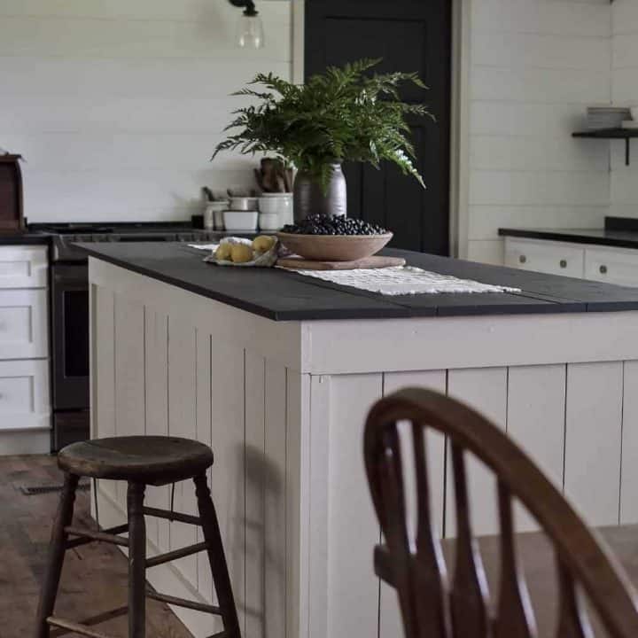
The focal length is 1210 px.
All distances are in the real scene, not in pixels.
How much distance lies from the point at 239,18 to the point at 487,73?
4.05 ft

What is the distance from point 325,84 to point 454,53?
105 inches

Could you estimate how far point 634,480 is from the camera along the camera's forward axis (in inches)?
97.9

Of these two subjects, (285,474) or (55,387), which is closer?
(285,474)

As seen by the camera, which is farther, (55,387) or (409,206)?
(409,206)

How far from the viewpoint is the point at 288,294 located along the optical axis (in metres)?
2.46

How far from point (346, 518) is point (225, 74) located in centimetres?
353

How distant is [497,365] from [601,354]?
220mm

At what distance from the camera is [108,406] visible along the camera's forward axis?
12.6 ft

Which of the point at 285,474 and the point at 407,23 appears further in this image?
the point at 407,23

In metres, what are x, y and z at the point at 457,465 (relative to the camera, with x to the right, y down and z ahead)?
(0.10, 0.11, 0.91)

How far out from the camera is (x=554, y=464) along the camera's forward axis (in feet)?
7.98

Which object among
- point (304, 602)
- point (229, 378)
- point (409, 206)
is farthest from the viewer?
point (409, 206)

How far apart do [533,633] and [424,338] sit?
1420 millimetres

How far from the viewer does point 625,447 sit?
2475 mm

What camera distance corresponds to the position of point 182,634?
303 cm

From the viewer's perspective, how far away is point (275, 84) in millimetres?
3295

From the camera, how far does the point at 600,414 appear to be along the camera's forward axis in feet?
8.05

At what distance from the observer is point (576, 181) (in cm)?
604

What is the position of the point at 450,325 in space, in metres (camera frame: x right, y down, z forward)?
(0.25, 0.01, 2.29)

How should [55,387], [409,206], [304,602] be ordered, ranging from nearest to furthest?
[304,602]
[55,387]
[409,206]

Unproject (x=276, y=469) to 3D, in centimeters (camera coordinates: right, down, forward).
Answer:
(-8, 30, 241)

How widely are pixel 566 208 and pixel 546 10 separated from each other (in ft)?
3.18
